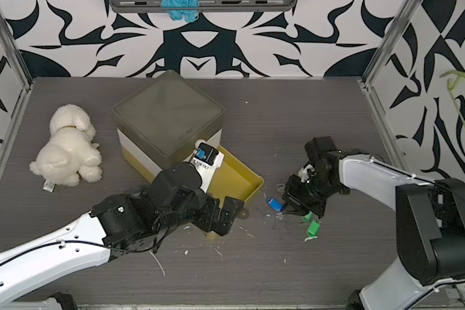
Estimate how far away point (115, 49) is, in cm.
116.9
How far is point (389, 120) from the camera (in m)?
1.18
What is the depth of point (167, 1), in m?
0.93
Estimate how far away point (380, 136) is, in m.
1.10
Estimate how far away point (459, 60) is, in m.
0.88
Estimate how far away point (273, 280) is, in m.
0.83
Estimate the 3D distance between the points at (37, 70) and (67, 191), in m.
0.51
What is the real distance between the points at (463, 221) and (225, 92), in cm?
82.6
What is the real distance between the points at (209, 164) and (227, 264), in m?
0.35
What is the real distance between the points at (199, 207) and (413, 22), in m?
0.91
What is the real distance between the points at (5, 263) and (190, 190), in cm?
25.4
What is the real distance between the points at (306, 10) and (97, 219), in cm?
88.4
